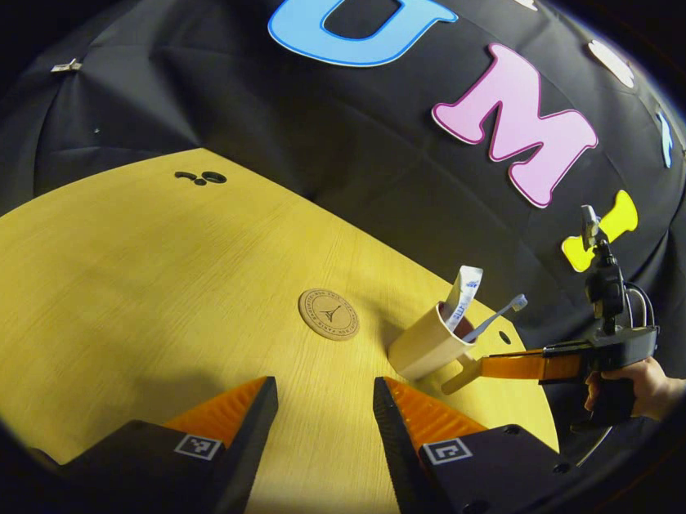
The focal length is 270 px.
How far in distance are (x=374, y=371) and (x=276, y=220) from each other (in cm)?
33.1

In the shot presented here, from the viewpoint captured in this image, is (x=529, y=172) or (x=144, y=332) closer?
(x=144, y=332)

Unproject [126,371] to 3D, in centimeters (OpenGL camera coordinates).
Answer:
(-16.8, -10.0, -13.2)

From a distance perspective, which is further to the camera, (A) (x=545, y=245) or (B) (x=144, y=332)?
(A) (x=545, y=245)

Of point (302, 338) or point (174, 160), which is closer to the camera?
point (302, 338)

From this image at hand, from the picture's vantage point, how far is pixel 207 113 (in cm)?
47.6

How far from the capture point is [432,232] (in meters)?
0.595

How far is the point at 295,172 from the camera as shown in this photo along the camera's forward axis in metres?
0.569

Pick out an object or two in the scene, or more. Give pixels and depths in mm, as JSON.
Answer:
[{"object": "desktop", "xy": [136, 292], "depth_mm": 194}]

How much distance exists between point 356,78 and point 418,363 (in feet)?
1.809

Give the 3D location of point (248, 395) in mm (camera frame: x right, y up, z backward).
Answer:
(-49, -82, -113)

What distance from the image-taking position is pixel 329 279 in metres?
0.394

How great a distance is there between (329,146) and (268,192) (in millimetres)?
173

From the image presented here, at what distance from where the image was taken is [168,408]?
131 millimetres

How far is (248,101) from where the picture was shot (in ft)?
1.491

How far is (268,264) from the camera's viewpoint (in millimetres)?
347

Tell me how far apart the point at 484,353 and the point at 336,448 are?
17.21 inches

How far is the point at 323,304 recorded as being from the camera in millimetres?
334
